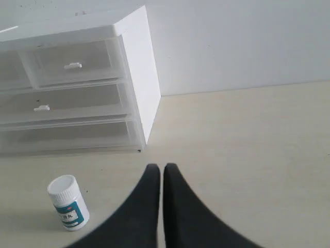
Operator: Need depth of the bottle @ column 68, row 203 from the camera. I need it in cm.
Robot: Approximately 33 centimetres.
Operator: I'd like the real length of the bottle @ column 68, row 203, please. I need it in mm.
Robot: Best guess, 77 millimetres.
